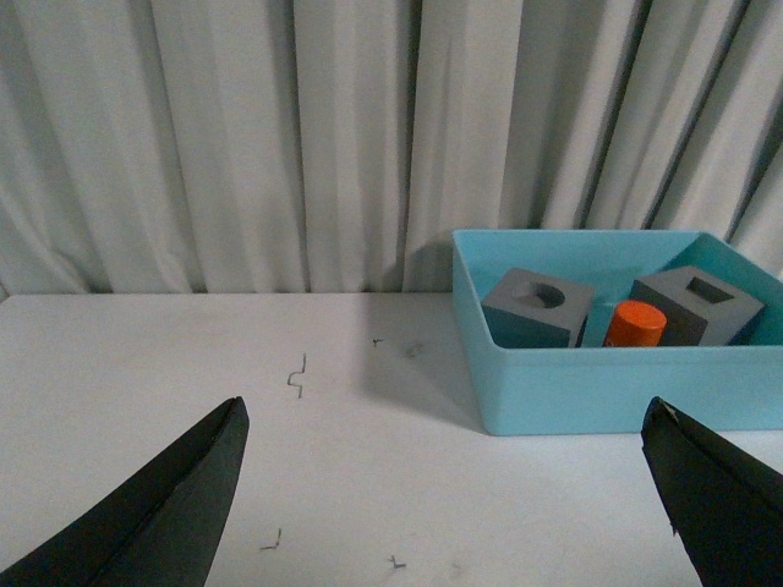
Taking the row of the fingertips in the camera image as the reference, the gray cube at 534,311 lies above it.
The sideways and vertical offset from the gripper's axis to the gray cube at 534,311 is 12.6 centimetres right and 16.8 centimetres down.
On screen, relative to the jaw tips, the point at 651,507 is lower.
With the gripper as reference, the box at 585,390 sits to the right.
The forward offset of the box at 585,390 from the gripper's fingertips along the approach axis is 23.7 centimetres.
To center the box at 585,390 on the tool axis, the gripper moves 15.4 centimetres right and 19.9 centimetres down.
